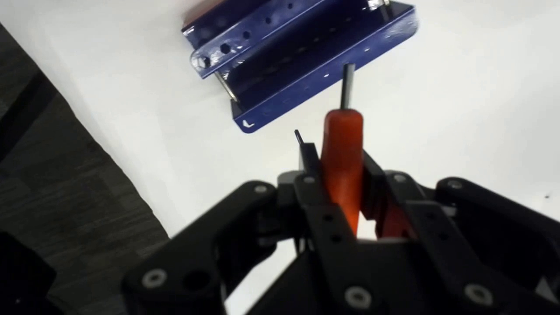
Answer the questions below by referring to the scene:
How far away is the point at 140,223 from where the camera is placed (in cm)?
160.9

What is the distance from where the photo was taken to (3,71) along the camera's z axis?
1141 millimetres

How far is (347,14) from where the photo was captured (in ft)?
1.082

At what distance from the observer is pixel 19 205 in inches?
58.22

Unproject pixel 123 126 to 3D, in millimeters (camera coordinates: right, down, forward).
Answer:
(-185, -38, 375)

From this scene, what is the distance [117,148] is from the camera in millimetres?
386

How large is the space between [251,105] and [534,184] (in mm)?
466

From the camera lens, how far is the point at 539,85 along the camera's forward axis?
1.363ft

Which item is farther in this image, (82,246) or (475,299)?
(82,246)

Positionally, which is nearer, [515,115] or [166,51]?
[166,51]

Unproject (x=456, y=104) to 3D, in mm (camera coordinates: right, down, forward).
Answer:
(226, -70, 416)

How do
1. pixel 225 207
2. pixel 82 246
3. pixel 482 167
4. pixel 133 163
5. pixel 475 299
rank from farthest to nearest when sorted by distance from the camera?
pixel 82 246 → pixel 482 167 → pixel 133 163 → pixel 225 207 → pixel 475 299

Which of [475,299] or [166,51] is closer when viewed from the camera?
[475,299]

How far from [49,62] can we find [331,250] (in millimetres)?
377

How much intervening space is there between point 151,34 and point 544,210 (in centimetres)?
63.2

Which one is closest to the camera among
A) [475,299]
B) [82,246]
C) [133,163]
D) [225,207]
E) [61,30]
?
[475,299]

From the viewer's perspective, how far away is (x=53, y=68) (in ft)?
1.103

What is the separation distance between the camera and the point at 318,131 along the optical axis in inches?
16.05

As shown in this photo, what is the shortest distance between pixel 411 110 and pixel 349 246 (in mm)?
367

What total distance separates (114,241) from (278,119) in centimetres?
158.4

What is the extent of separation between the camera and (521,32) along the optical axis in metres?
0.383

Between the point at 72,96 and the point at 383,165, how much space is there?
15.31 inches

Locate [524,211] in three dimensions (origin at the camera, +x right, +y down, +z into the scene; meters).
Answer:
(0.082, 0.018, 0.108)
